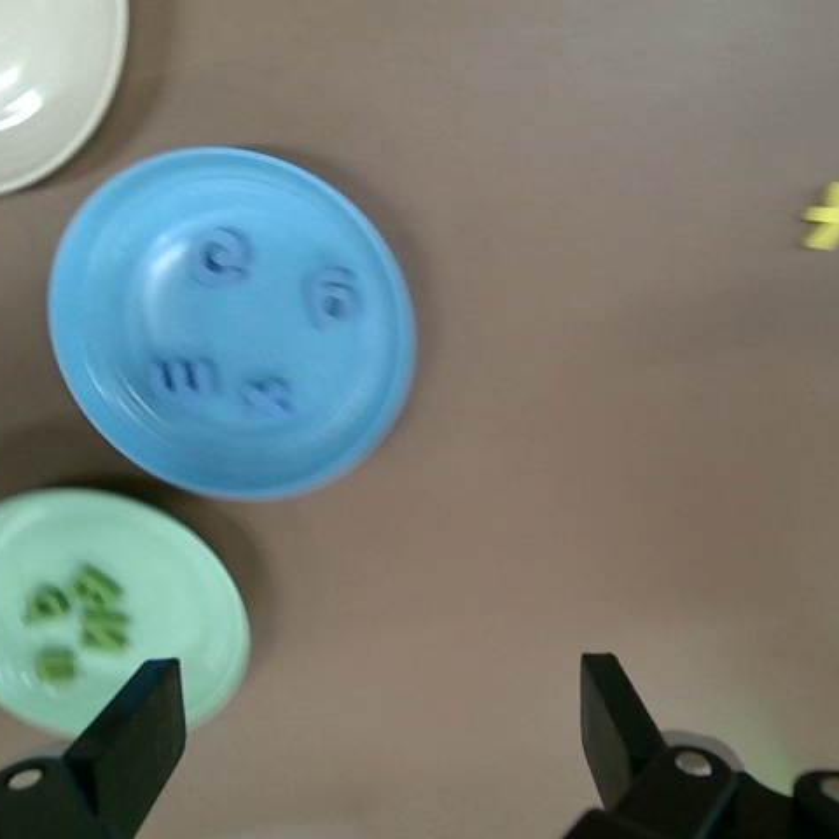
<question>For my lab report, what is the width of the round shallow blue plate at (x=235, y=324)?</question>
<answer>Probably around 199 millimeters.</answer>
